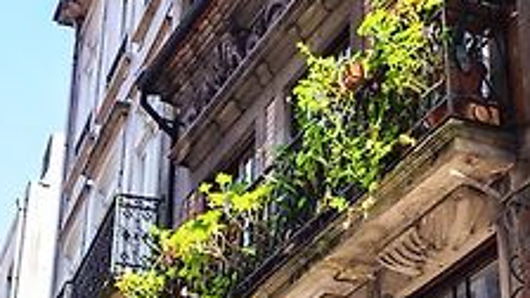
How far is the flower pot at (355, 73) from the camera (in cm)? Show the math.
Edge pixels: (355, 57), (355, 94)
Physical size ≈ 23.8 cm
Size in pixels = 94 - 57 = 37 px
Focal length ≈ 1490 px
Depth = focal length · physical size / size in pixels = 1490 · 23.8 / 37 = 958.4 cm
